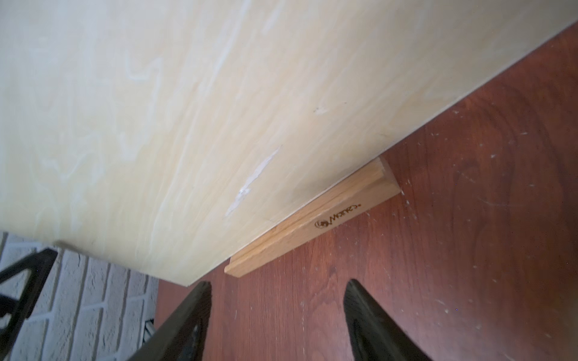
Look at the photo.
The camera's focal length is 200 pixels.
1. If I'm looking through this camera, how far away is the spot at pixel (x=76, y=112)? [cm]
11.0 centimeters
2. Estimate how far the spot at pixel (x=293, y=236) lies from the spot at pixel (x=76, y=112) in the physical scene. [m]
0.161 meters
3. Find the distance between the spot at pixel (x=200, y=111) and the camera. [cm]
10.9 centimeters
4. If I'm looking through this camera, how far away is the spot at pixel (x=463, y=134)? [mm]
141 millimeters
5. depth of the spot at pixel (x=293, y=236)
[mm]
175 millimeters
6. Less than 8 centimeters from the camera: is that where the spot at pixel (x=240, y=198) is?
No
